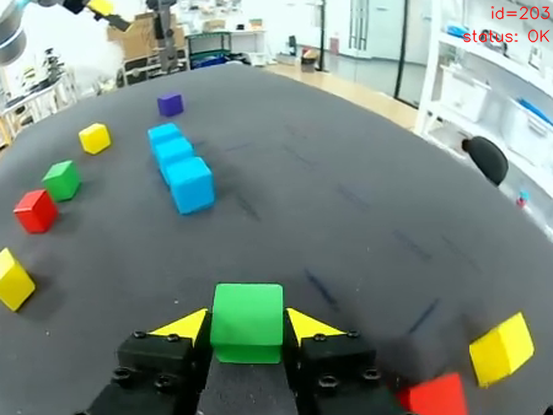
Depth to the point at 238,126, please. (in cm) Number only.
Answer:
32.3
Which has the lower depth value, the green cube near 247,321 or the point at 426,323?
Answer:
green cube near 247,321
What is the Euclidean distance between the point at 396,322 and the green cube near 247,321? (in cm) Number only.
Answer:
9.4
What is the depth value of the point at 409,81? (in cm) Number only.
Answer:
284.9
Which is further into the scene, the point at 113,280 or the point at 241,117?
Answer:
point at 241,117
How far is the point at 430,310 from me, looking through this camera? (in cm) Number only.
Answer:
13.7
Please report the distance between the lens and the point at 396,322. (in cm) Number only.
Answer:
13.2
